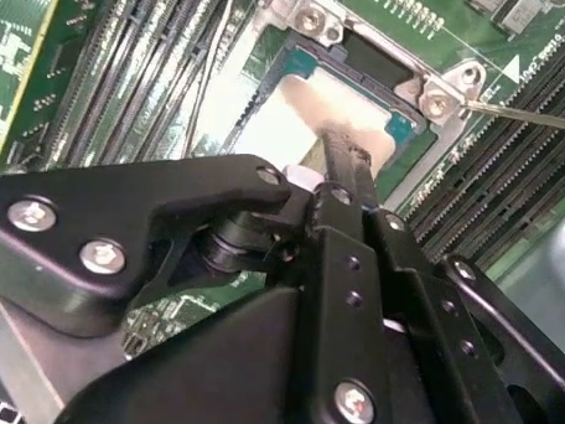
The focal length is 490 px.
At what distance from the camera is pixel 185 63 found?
0.154 metres

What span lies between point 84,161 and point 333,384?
0.139 m

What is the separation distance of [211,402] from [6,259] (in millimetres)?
32

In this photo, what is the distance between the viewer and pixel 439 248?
0.182m

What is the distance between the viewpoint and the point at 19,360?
0.066m

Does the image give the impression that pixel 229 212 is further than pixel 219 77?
No

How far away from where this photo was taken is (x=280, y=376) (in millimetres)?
70

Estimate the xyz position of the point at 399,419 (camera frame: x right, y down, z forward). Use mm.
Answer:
(17, 31, 72)

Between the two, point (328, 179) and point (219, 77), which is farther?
point (219, 77)

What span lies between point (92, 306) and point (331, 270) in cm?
3.9

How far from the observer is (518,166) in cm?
16.2

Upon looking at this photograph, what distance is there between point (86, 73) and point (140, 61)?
1.8 cm

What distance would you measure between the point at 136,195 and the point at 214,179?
0.020 metres

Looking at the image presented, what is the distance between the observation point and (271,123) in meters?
0.156

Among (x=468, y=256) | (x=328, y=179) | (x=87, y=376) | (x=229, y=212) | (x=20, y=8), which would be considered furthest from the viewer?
(x=468, y=256)

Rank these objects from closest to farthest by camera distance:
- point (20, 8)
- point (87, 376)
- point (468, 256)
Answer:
1. point (87, 376)
2. point (20, 8)
3. point (468, 256)

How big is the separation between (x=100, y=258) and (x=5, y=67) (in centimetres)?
12.5

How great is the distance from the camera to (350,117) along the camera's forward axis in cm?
15.3

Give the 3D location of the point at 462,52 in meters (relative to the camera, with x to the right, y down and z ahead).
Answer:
(0.056, -0.049, 0.147)

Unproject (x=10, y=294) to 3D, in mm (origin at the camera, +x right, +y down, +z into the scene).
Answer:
(-36, 11, 67)

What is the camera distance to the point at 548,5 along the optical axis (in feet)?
0.453

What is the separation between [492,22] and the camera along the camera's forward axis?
14.2cm

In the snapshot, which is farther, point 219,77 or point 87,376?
point 219,77
